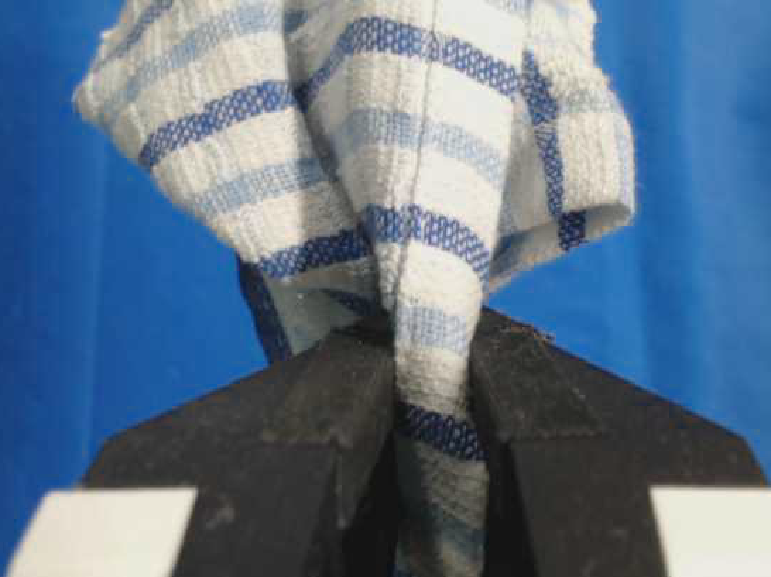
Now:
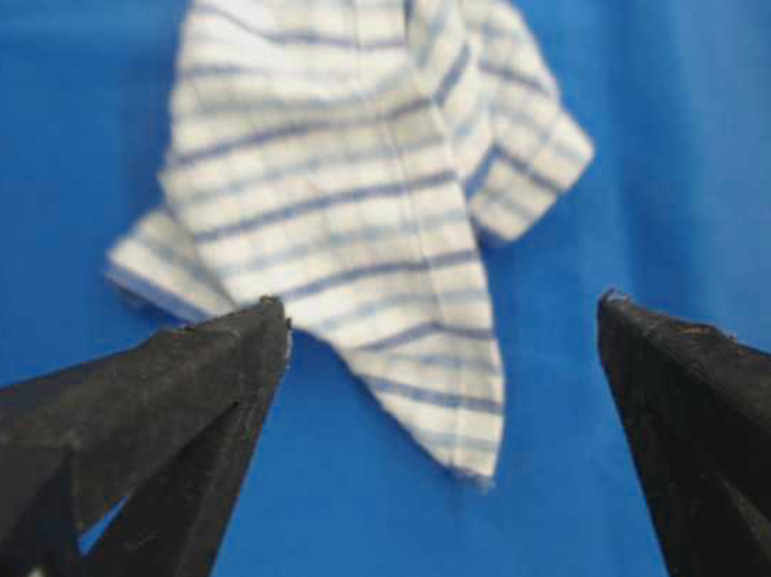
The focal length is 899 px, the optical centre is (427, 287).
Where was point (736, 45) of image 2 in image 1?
[724, 175]
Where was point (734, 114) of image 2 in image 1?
[721, 227]
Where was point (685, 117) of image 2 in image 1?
[684, 227]
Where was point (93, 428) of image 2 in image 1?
on the gripper
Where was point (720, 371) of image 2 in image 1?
on the gripper
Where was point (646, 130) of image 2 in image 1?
[654, 235]
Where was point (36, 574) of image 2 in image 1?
on the gripper
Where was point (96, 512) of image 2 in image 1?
on the gripper
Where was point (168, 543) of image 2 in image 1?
on the gripper
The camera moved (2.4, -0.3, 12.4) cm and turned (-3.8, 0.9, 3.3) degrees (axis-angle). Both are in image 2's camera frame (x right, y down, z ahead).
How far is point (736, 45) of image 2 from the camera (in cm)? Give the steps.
Match in image 1: (724, 175)
Lens distortion: small
Corrected for the turn = (724, 175) rotated by (3.8, -0.9, -3.3) degrees = (703, 98)
Shift in y = 98 - 45 = 53 px
Pixels from centre = 98 - 287 = -189 px
Depth = (focal length · move down - pixels from centre · move ahead) / shift = (899 · (-0.3) - (-189) · 12.4) / 53 = (-269.7 - (-2343.6)) / 53 = 2073.9 / 53 = 39.1 cm
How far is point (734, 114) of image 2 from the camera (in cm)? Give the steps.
Match in image 1: (721, 227)
Lens distortion: small
Corrected for the turn = (721, 227) rotated by (3.8, -0.9, -3.3) degrees = (702, 151)
Shift in y = 151 - 114 = 37 px
Pixels from centre = 151 - 287 = -136 px
Depth = (focal length · move down - pixels from centre · move ahead) / shift = (899 · (-0.3) - (-136) · 12.4) / 37 = (-269.7 - (-1686.4)) / 37 = 1416.7 / 37 = 38.3 cm
